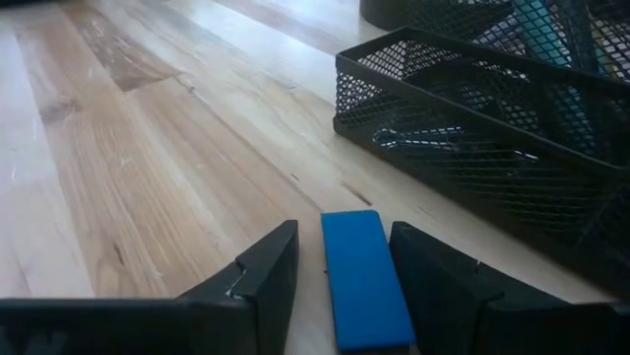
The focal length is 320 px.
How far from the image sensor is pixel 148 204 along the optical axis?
121 millimetres

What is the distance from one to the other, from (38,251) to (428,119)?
14.8cm

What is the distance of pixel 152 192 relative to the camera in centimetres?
12.5

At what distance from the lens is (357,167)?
0.133 m

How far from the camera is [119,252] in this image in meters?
0.111

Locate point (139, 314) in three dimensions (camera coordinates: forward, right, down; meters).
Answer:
(0.035, -0.020, 0.015)

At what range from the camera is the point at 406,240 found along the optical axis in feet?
0.306

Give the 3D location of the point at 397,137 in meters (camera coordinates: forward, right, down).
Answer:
(0.127, 0.033, -0.016)

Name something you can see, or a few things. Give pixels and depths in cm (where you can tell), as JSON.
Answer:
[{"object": "blue eraser", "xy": [363, 276], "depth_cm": 9.3}, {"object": "black mesh organizer", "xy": [472, 148]}]

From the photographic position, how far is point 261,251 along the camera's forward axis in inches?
3.17

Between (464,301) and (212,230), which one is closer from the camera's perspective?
(464,301)

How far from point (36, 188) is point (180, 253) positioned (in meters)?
0.082

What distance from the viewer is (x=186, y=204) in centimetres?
12.0

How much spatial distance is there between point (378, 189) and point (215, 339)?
0.302 ft

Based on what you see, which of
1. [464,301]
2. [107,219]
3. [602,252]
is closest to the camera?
[464,301]

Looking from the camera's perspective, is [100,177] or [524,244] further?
[100,177]

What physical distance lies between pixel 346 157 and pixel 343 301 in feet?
0.216

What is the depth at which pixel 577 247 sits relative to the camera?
9.5 centimetres
